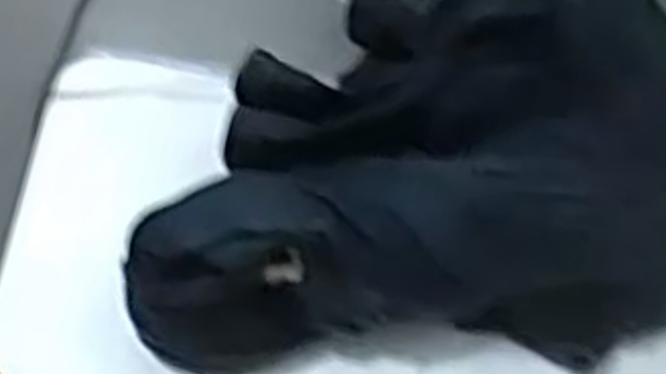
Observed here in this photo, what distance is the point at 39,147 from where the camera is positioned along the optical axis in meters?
0.71

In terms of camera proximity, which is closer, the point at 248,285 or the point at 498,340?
the point at 248,285

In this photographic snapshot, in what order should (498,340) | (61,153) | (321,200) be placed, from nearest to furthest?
(321,200) → (498,340) → (61,153)

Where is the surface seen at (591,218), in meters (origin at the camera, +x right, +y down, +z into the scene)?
(0.113, 0.014, 0.600)

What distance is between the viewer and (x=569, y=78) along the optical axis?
598mm

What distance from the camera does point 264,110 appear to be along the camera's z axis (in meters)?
0.60

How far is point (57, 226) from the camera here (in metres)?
0.74

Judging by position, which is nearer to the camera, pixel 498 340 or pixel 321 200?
pixel 321 200

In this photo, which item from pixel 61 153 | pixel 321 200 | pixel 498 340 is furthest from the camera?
pixel 61 153

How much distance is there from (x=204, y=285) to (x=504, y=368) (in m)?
0.16

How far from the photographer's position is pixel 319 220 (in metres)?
0.55

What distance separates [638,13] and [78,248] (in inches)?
13.04

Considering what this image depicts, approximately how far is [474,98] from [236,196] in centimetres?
11.4

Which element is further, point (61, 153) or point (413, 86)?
point (61, 153)

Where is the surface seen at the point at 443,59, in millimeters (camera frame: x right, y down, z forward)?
(50, -58, 614)

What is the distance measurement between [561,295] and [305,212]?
0.420ft

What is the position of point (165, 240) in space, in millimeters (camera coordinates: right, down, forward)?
(-69, 22, 540)

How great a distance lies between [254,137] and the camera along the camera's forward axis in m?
0.60

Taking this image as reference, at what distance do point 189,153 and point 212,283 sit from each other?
167 mm

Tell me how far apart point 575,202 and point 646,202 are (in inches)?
1.42

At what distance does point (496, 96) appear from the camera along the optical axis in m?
0.60

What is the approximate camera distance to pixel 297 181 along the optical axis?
1.877 ft

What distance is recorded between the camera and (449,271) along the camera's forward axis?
582 mm
